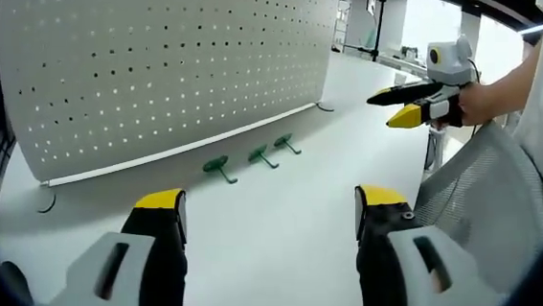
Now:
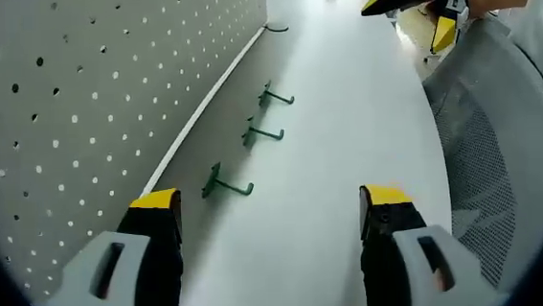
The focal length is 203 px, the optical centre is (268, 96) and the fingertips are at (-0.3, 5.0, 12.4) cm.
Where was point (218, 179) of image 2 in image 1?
[221, 168]
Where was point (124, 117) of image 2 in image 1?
[173, 104]
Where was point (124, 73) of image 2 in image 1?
[188, 81]
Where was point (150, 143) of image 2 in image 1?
[181, 130]
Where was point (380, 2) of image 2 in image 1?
[384, 95]
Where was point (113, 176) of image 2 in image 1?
[147, 129]
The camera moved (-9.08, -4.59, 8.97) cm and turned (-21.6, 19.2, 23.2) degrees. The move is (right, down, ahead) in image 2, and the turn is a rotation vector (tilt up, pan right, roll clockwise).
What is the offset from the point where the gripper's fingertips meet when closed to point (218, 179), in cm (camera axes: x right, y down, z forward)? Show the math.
Same point in image 1: (221, 168)
Lens distortion: small
With the camera's turn undone = (221, 168) rotated by (21.6, -19.2, -23.2) degrees = (169, 121)
Disparity in y = 121 − 179 = -58 px
Pixels from centre = 121 − 96 = 25 px
Depth = (focal length × move down − pixels from centre × move ahead) ÷ disparity = (203 × (-4.59) − 25 × 8.97) ÷ (-58) = (-931.77 − 224.25) ÷ (-58) = -1156.02 ÷ (-58) = 19.9 cm
Right of the camera ≈ -5.3 cm
Down from the camera ≈ 8.9 cm
Offset = (right, down, depth) − fingertips = (-5.3, 8.9, 19.9) − (-0.3, 5.0, 12.4) = (-5.0, 3.9, 7.5) cm
Between the fingers? no
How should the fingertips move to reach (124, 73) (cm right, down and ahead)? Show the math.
Same point in image 1: (188, 81)
Lens distortion: too large to triangulate
Depth ≈ 14.1 cm
Right of the camera ≈ -12.4 cm
Down from the camera ≈ -2.0 cm
Offset = (right, down, depth) − fingertips = (-12.4, -2.0, 14.1) − (-0.3, 5.0, 12.4) = (-12.1, -7.0, 1.7) cm
Between the fingers? no
